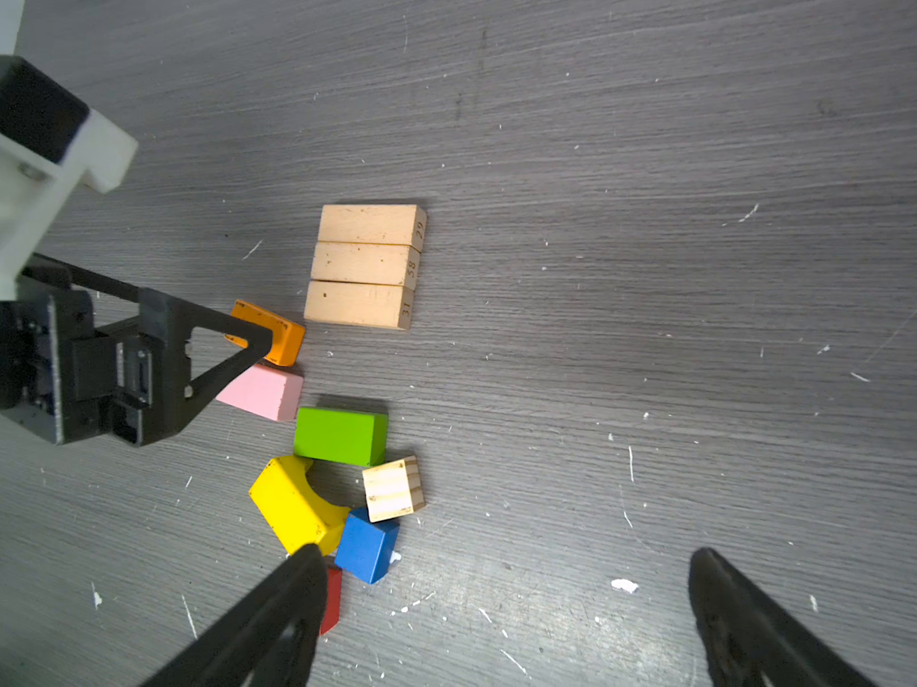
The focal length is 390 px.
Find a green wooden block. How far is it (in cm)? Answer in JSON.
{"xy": [341, 435], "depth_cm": 24.0}
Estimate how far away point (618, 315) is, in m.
0.213
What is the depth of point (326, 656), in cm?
8.1
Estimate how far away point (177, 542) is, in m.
0.291
